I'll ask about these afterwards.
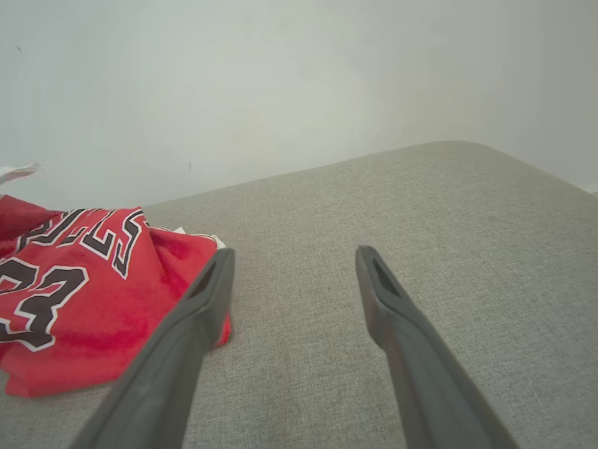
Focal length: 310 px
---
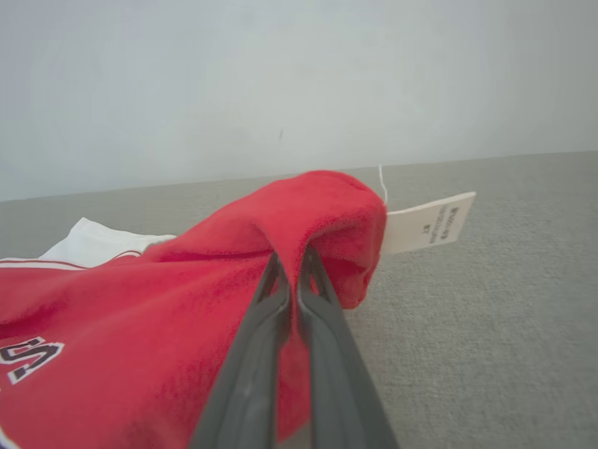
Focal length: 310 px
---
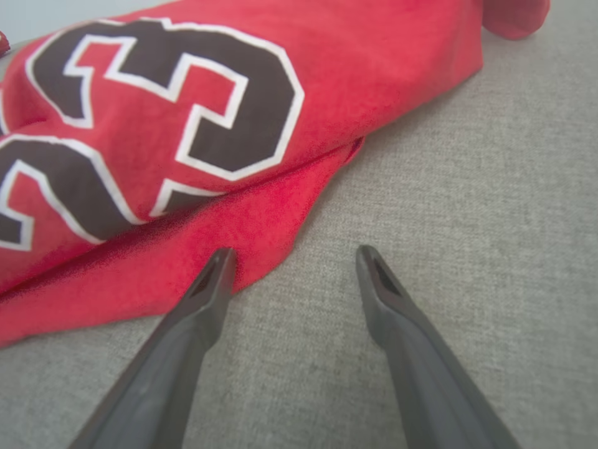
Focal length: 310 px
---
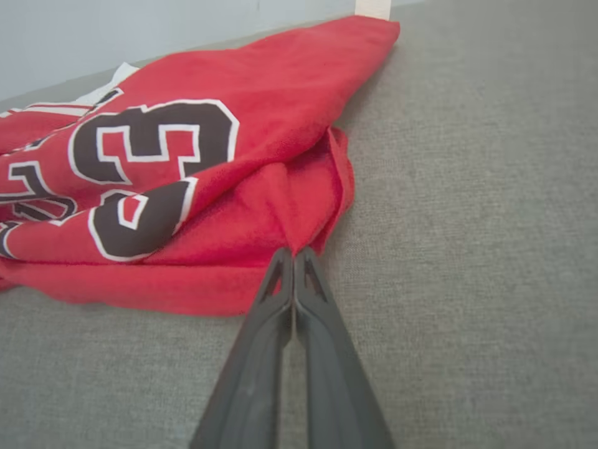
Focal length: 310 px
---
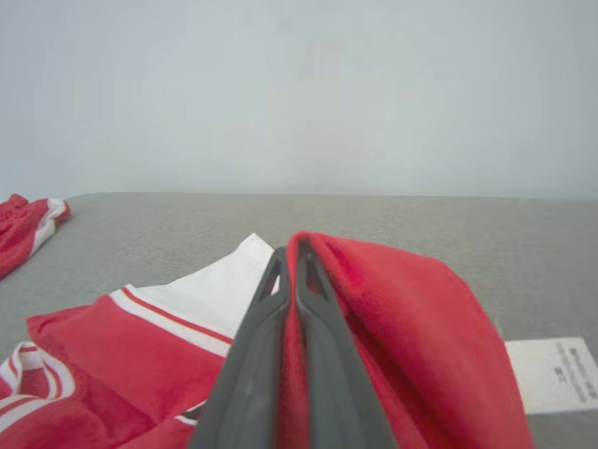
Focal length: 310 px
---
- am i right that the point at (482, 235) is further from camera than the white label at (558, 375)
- yes
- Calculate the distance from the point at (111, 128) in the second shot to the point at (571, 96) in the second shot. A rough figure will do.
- roughly 699 mm
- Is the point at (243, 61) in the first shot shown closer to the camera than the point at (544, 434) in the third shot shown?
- no
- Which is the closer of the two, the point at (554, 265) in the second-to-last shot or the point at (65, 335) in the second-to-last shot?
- the point at (554, 265) in the second-to-last shot
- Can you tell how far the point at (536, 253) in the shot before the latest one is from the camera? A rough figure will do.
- roughly 110 mm
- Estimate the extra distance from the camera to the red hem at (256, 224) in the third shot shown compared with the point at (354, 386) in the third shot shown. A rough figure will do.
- roughly 33 mm
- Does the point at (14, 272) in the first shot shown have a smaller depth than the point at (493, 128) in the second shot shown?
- yes
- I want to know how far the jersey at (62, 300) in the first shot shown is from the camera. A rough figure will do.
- roughly 207 mm
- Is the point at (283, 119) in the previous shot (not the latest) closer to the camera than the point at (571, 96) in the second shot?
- yes
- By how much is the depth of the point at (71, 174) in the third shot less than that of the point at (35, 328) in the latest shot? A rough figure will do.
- 114 mm
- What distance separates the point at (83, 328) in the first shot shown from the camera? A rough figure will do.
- roughly 198 mm
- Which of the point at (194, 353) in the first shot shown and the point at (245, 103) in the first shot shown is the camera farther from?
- the point at (245, 103) in the first shot shown
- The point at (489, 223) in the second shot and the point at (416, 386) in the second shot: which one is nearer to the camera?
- the point at (416, 386) in the second shot
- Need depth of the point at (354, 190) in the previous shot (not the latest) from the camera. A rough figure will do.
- roughly 151 mm
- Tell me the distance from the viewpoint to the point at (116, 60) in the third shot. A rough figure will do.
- roughly 89 mm
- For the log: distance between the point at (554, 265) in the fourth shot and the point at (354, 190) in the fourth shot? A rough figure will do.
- roughly 87 mm
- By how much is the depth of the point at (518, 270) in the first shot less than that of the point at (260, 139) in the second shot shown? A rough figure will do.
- 296 mm
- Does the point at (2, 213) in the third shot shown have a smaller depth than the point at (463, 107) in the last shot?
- yes
